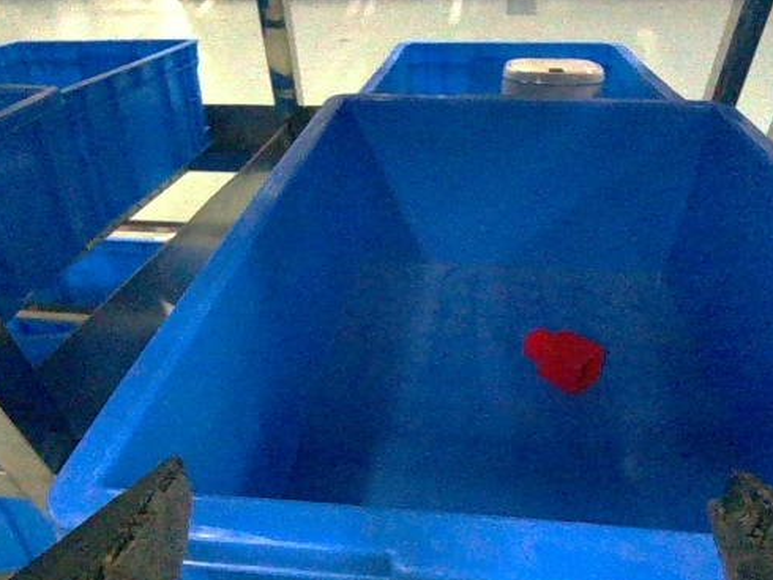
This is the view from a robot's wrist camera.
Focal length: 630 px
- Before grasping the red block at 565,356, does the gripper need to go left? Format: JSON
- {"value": false}
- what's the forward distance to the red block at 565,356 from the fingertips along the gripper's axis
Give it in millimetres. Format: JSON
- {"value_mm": 336}
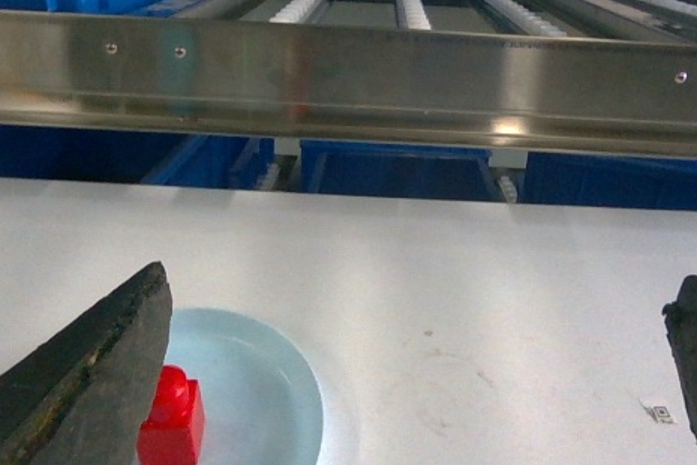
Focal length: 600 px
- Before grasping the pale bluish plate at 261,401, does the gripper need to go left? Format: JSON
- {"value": true}
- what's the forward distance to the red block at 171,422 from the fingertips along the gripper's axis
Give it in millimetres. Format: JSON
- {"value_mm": 122}
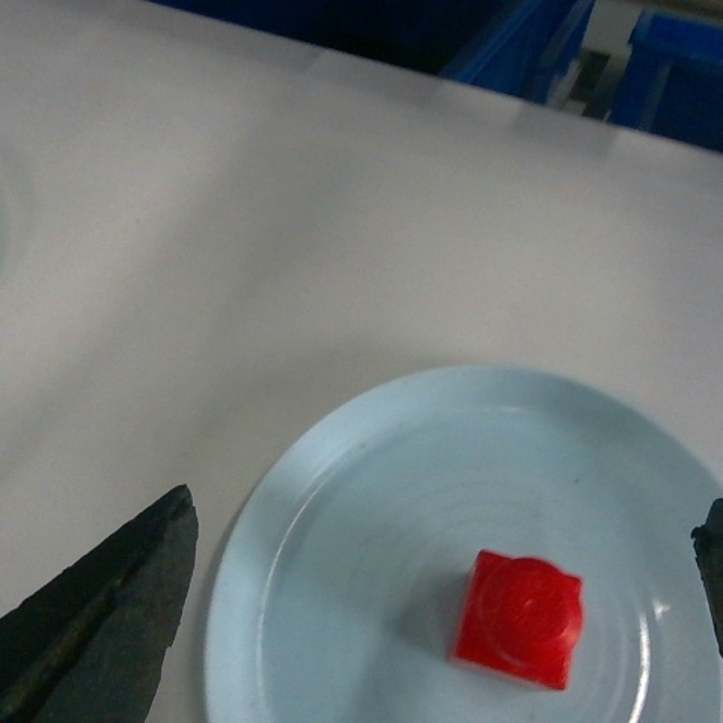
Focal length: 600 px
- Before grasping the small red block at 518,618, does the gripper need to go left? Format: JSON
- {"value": false}
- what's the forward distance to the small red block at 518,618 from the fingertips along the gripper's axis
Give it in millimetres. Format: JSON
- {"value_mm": 25}
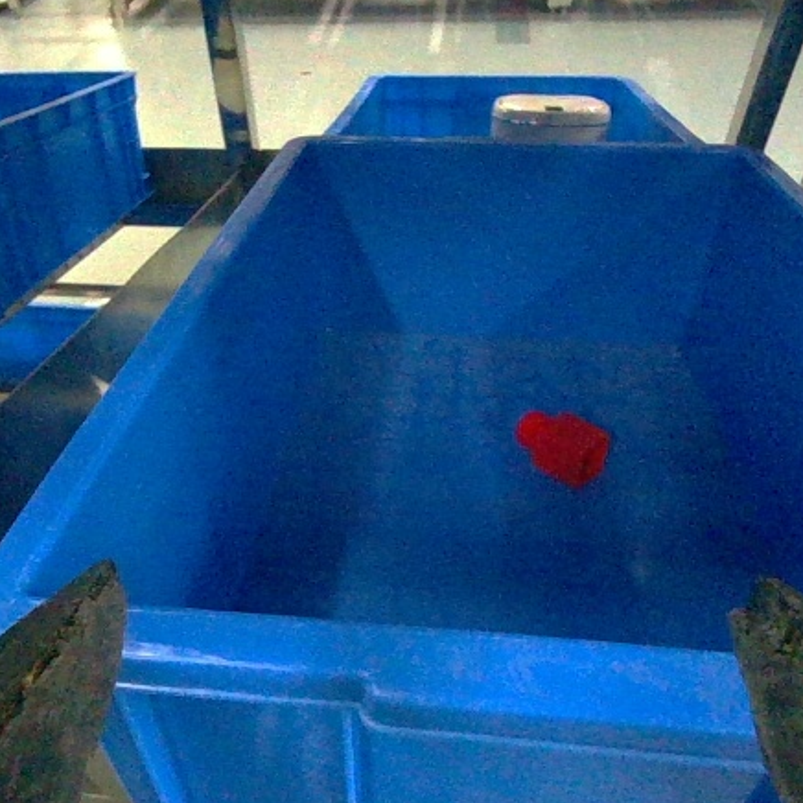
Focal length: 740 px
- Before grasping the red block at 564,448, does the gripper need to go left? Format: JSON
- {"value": false}
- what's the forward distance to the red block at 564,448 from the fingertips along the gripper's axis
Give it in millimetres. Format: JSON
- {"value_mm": 335}
